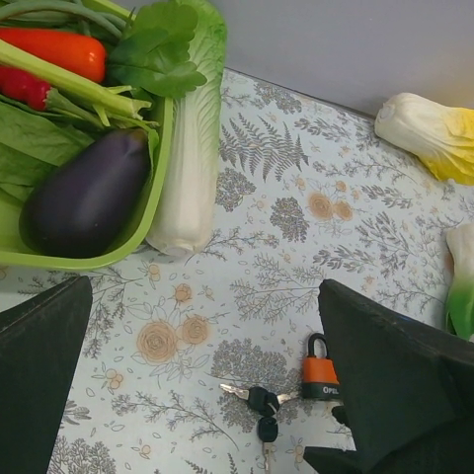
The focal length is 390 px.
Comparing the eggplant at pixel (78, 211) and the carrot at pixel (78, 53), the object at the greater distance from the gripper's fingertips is the carrot.
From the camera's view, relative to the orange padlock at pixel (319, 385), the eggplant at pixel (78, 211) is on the left.
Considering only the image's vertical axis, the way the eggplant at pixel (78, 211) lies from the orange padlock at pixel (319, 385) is up.
